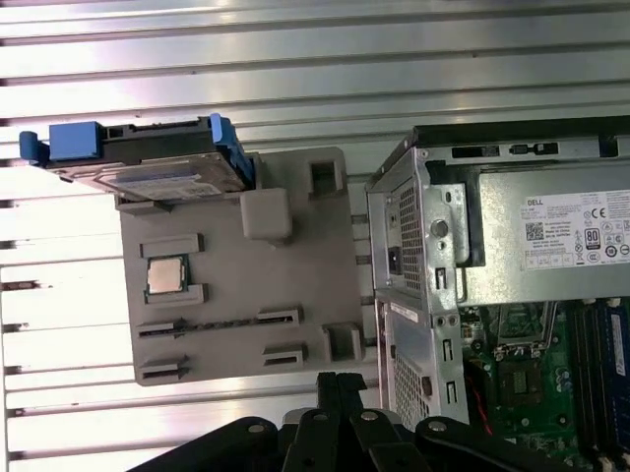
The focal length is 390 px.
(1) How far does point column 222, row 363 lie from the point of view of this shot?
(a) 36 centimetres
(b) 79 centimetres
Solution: a
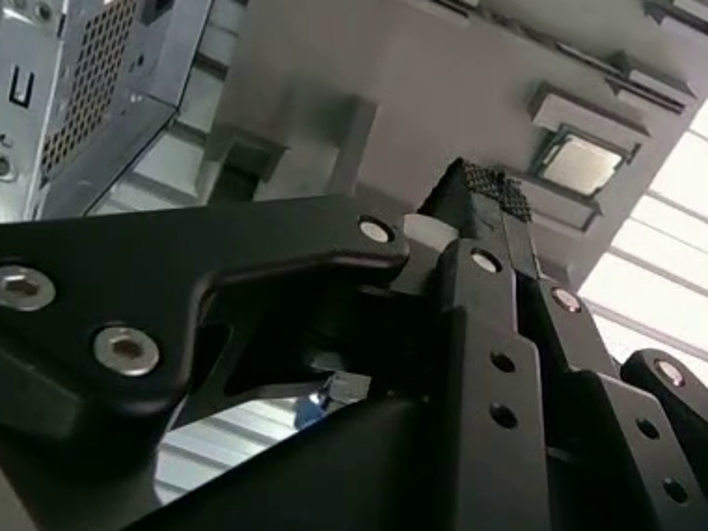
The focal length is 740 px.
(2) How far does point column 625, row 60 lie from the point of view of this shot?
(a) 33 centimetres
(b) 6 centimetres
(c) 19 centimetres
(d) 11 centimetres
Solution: a
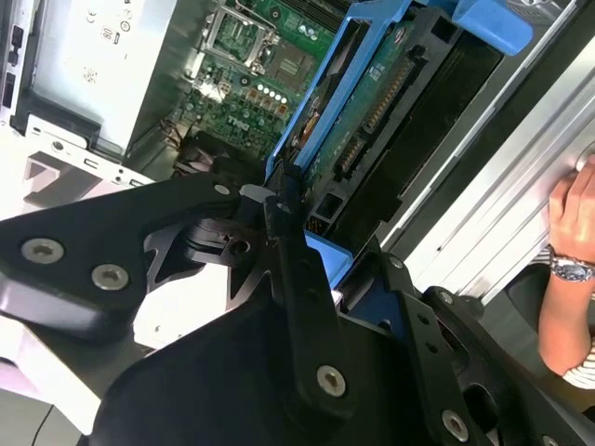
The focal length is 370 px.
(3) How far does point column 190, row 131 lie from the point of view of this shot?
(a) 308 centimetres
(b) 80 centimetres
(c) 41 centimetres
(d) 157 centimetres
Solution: c
